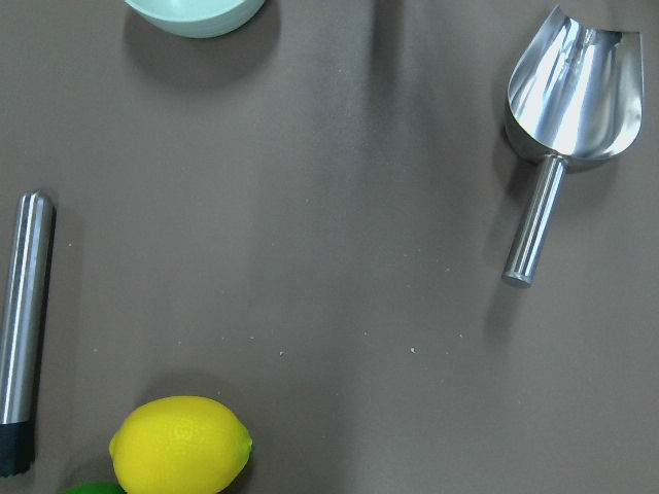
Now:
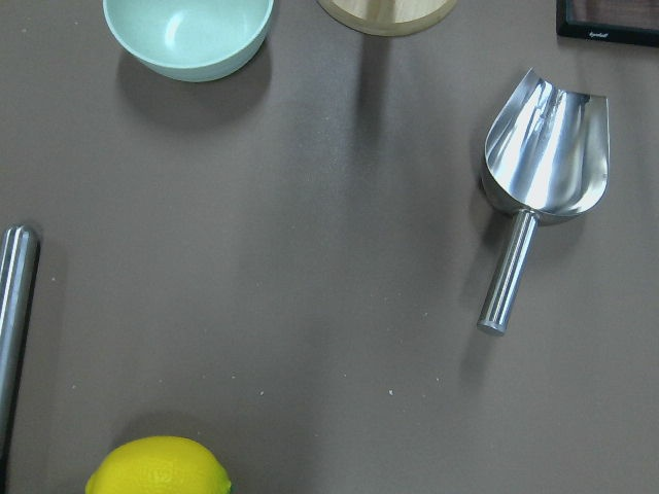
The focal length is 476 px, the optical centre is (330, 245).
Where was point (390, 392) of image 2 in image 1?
[412, 350]
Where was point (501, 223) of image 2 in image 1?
[527, 172]
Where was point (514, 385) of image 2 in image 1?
[542, 340]
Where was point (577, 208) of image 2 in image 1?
[609, 152]
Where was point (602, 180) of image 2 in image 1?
[636, 121]
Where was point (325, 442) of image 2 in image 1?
[347, 400]
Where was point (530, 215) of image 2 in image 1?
[558, 161]
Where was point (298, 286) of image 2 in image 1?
[314, 245]
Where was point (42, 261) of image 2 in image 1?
[59, 228]
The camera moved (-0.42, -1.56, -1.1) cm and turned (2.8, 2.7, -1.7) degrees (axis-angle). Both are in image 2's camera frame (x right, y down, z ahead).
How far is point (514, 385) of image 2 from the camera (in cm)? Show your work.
Same point in image 1: (542, 340)
Lens distortion: small
Corrected for the turn = (542, 340) rotated by (-2.8, -2.7, 1.7) degrees = (515, 368)
Parallax in y = 368 - 385 = -17 px
Pixels from centre = 368 - 245 = 123 px
Depth = (focal length * move down - pixels from centre * move ahead) / parallax = (476 * (-1.56) - 123 * (-1.1)) / (-17) = (-742.56 - (-135.3)) / (-17) = -607.26 / (-17) = 35.7 cm
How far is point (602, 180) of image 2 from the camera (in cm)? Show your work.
Same point in image 1: (636, 121)
Lens distortion: small
Corrected for the turn = (636, 121) rotated by (-2.8, -2.7, 1.7) degrees = (605, 157)
Parallax in y = 157 - 180 = -23 px
Pixels from centre = 157 - 245 = -88 px
Depth = (focal length * move down - pixels from centre * move ahead) / parallax = (476 * (-1.56) - (-88) * (-1.1)) / (-23) = (-742.56 - 96.8) / (-23) = -839.36 / (-23) = 36.5 cm
